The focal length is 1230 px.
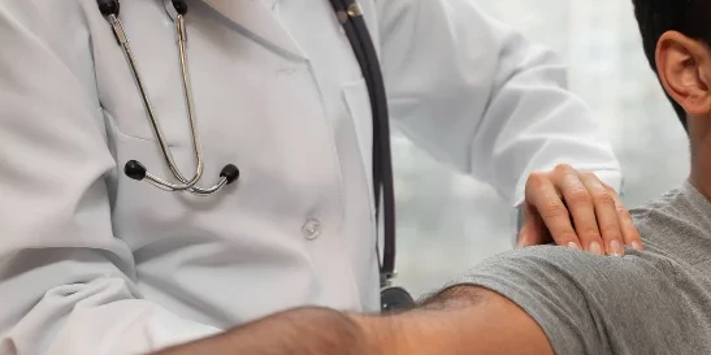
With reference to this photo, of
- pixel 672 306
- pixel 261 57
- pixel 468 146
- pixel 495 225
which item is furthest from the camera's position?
pixel 495 225

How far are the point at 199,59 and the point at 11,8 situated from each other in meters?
0.19

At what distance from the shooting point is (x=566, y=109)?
4.90 feet

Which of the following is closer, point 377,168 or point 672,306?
point 672,306

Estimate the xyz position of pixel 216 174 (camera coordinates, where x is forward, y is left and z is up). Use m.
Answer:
(1.18, 0.13, 0.00)

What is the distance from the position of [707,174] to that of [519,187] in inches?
11.1

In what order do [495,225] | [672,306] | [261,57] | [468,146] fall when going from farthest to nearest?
[495,225] → [468,146] → [261,57] → [672,306]

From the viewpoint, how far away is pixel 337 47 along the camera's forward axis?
52.3 inches

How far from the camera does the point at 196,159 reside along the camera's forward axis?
1.15 metres

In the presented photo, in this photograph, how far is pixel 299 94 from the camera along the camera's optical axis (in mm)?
1233

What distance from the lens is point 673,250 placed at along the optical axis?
112cm

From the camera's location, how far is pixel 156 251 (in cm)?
118

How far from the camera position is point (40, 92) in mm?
1083

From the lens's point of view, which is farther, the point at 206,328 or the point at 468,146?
the point at 468,146

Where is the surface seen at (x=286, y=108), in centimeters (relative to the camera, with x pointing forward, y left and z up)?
(122, 7, 7)

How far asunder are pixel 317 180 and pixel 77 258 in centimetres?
25

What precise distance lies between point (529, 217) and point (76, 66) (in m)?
0.46

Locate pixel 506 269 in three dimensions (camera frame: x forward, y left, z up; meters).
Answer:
(0.96, -0.12, -0.07)

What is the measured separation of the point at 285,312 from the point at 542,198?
443mm

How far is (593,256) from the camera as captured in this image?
1019 mm

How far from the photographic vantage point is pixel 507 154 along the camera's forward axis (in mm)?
1515

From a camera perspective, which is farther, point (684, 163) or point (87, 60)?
point (684, 163)

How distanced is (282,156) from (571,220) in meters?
0.28
